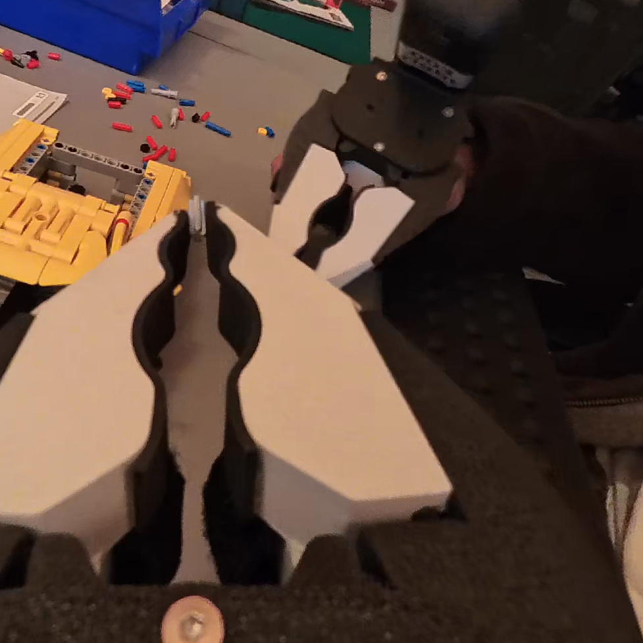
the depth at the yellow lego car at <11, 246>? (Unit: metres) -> 0.184 m.
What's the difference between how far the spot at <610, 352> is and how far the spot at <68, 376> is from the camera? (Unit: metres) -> 0.330 m.
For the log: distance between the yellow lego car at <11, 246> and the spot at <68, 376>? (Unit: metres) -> 0.142 m.
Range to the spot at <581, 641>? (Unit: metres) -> 0.064 m.
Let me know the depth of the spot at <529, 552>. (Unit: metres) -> 0.070 m.
